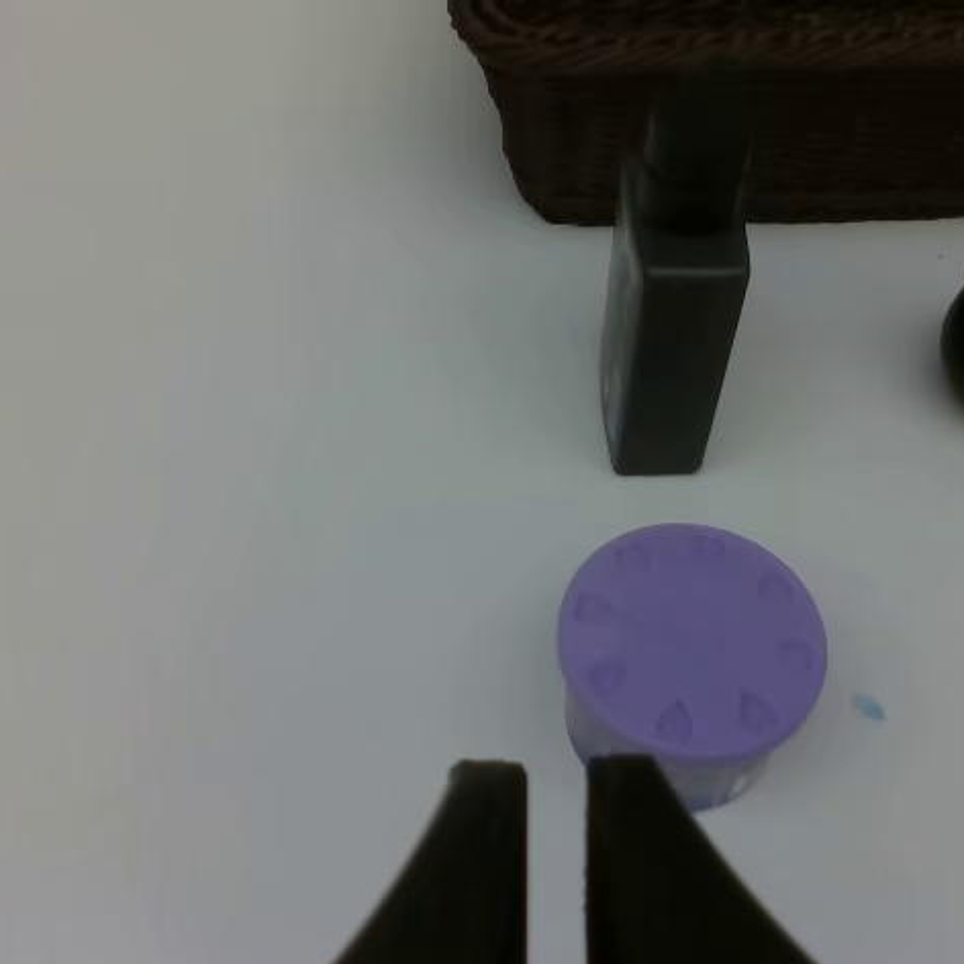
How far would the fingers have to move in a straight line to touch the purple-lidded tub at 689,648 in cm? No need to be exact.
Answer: 23
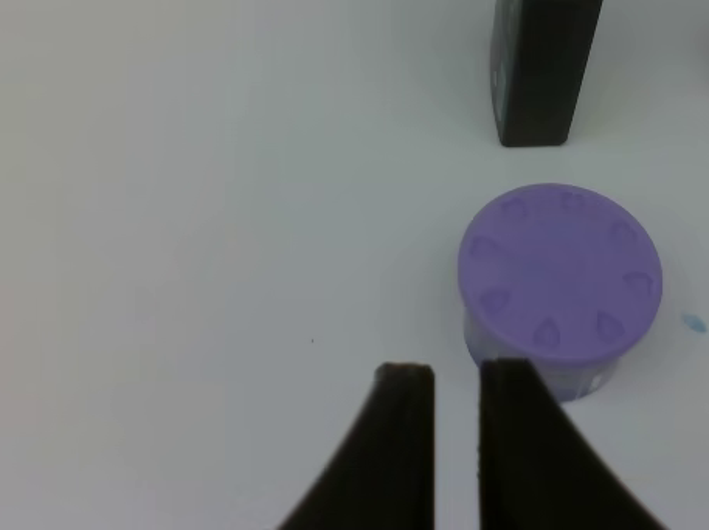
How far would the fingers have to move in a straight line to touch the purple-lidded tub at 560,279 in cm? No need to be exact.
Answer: 23
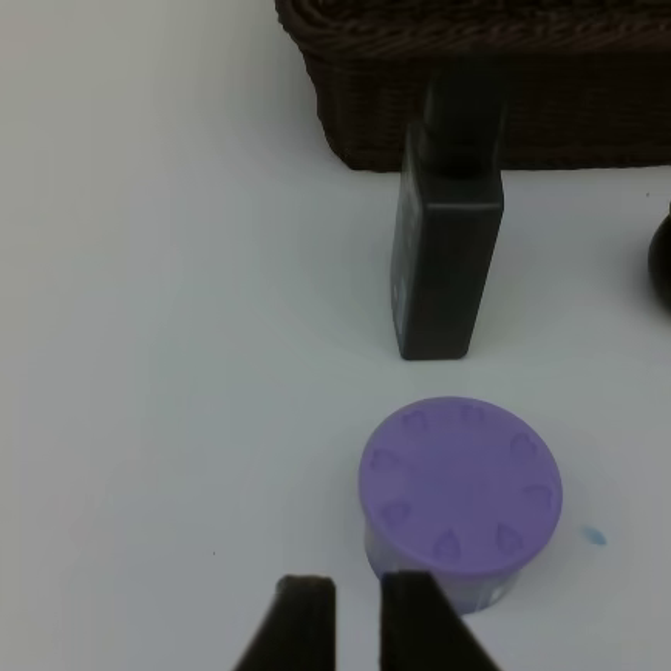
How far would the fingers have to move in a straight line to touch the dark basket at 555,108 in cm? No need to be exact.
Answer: 41
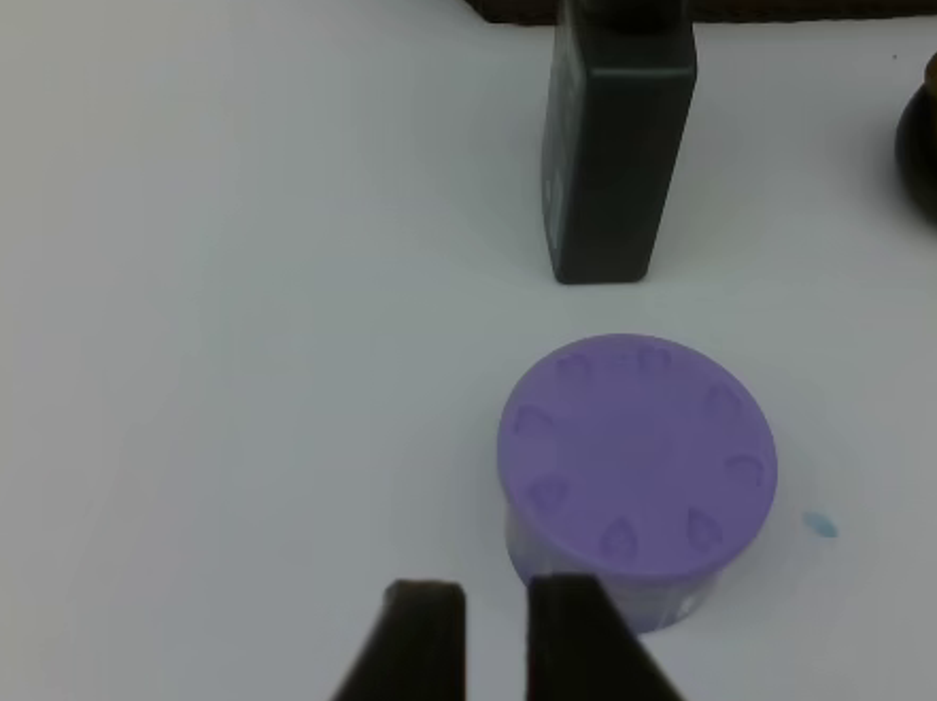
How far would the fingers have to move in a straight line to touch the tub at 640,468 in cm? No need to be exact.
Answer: 23
